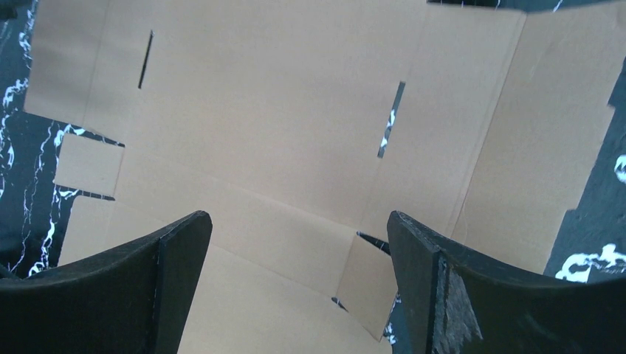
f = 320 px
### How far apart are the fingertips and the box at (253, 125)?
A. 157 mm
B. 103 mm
A.

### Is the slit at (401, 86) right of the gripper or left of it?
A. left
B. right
B.

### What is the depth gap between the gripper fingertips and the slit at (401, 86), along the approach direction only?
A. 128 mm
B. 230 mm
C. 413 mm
A.

